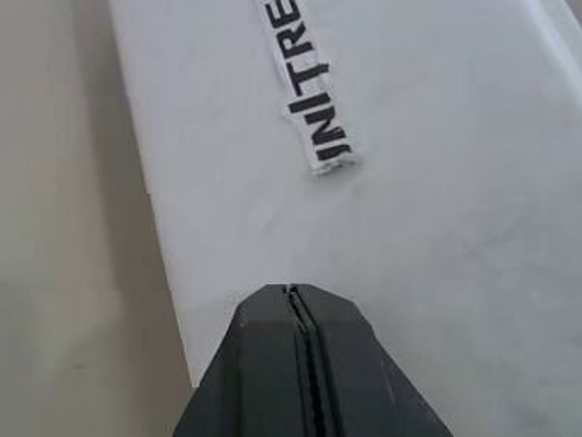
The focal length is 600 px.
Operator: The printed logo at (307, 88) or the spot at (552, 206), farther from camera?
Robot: printed logo at (307, 88)
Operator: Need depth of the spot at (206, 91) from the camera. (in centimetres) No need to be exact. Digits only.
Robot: 13
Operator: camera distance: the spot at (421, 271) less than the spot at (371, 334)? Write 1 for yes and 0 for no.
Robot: 0
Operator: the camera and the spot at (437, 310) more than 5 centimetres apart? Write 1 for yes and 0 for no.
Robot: 1
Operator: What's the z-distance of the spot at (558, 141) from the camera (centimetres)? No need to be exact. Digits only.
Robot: 9
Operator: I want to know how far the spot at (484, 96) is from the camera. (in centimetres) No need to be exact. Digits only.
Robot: 10
